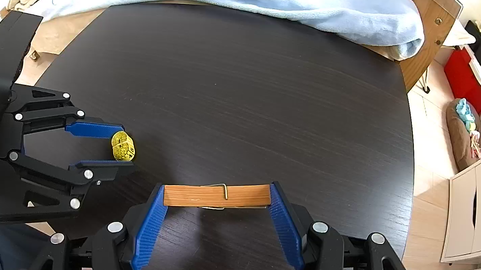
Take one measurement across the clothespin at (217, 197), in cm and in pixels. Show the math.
Actual span ≈ 1.4 cm
Edges: (217, 183), (217, 209)
Span in the image = 209 − 183 = 26 px
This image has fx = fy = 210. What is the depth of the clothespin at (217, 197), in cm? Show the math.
Depth = focal length × actual span / span in the image = 210 × 1.4 / 26 = 11.3 cm
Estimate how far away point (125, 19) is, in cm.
32.3
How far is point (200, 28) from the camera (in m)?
0.276
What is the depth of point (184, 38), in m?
0.268
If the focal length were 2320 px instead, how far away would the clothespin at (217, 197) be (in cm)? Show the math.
Depth = focal length × actual span / span in the image = 2320 × 1.4 / 26 = 124.9 cm
